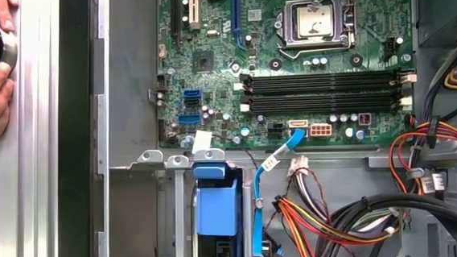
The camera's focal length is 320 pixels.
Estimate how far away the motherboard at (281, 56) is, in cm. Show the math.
Real size ≈ 24.5 cm
Opposite edges: (158, 56), (412, 56)
Apparent size = 412 − 158 = 254 px
Depth = focal length × real size ÷ apparent size = 320 × 24.5 ÷ 254 = 30.9 cm
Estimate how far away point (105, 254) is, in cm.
17.6
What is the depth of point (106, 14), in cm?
18.1
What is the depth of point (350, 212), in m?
0.262
